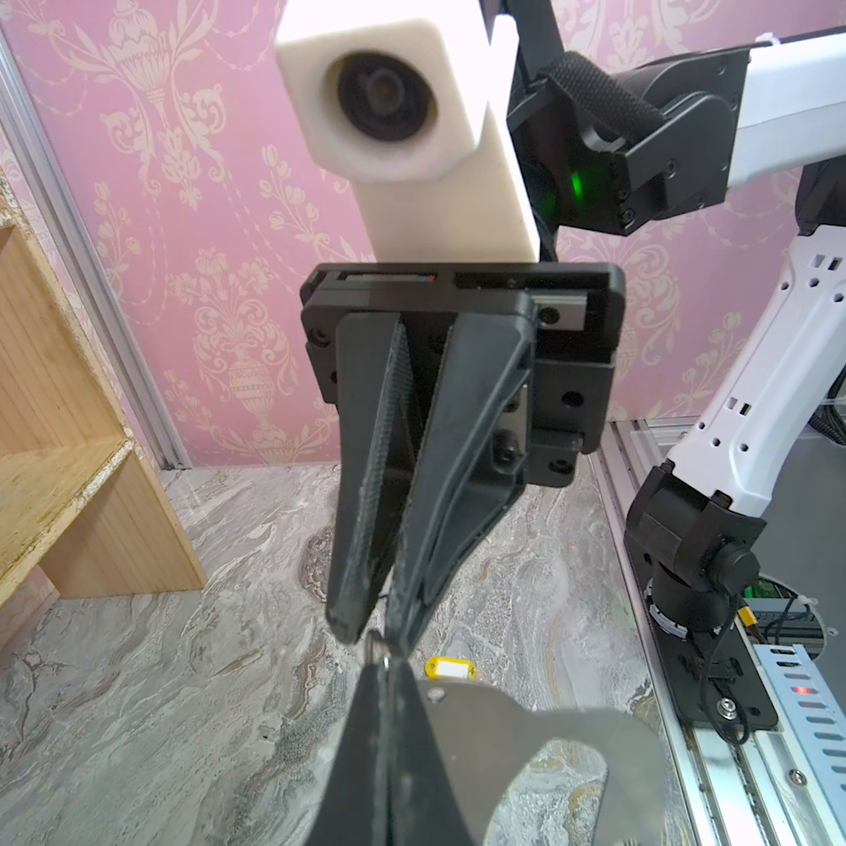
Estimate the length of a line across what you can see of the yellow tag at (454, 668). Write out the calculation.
Physical size ≈ 4.8 cm
Opposite edges: (425, 667), (476, 669)
Apparent size = √((476 - 425)² + (669 - 667)²) = 51 px
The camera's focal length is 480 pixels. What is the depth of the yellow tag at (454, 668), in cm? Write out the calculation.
Depth = focal length × physical size / apparent size = 480 × 4.8 / 51 = 45.2 cm
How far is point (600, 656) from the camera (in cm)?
44.0
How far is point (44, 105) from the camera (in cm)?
63.3
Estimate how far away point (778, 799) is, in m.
0.334
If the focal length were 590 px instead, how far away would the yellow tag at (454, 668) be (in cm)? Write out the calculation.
Depth = focal length × physical size / apparent size = 590 × 4.8 / 51 = 55.5 cm
